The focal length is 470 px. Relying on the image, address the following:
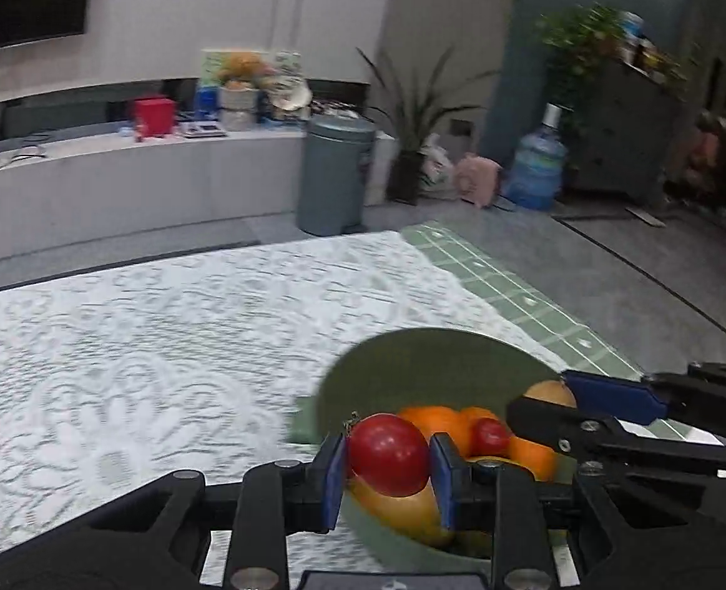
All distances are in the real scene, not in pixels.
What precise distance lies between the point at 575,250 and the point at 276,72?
1.525 meters

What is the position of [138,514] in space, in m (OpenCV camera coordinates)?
(-0.047, 0.044, 0.081)

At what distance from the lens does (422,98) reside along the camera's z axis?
1.987 meters

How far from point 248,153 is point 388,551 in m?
1.555

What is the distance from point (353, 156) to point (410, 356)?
1283 millimetres

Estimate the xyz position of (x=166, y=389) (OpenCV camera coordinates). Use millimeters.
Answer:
(-168, 77, 367)

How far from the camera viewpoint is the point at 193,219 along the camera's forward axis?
5.187ft

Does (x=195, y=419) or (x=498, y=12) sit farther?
(x=498, y=12)

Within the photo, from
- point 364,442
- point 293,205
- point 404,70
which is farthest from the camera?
point 404,70

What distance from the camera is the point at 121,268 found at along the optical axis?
20.36 inches

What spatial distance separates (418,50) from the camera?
1.947m

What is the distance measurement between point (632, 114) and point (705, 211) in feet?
7.351

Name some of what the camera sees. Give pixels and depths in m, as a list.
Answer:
- red round fruit (389, 452): 0.142 m
- small red fruit (489, 434): 0.301 m
- green bowl (429, 361): 0.357 m

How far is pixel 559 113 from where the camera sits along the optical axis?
2.232 metres

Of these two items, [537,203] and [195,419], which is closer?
[195,419]

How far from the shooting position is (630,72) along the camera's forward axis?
2.308 m

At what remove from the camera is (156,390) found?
1.194ft

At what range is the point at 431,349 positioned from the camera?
35.6 cm
